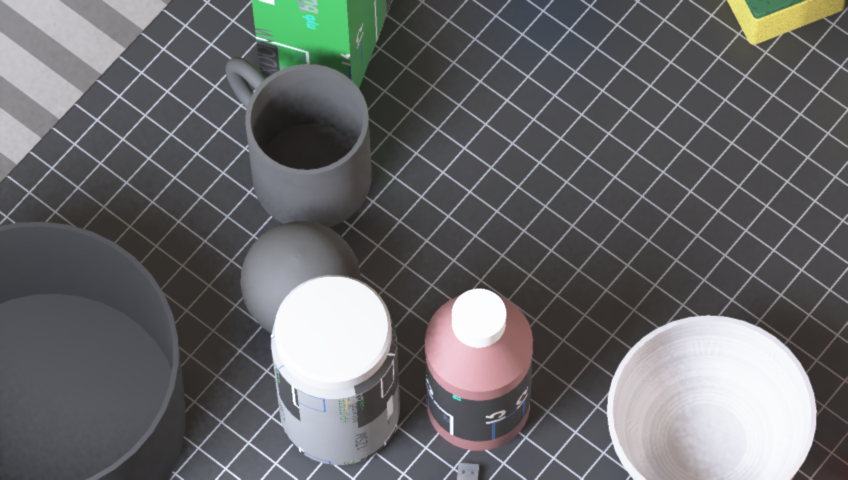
- lens-to-bowl near (711, 404) distance (meters): 2.16
- lens-to-jar near (336, 370) distance (meters): 2.04
- Distance (the bottle near (478, 370), the bowl near (711, 404)) (meters): 0.17
